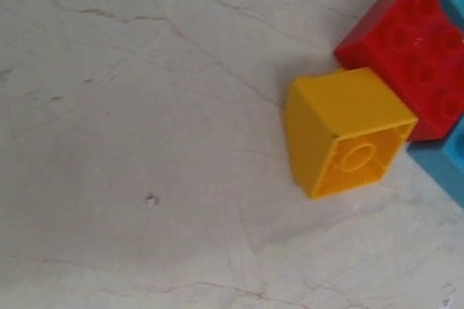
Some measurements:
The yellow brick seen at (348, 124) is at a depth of 6 in.
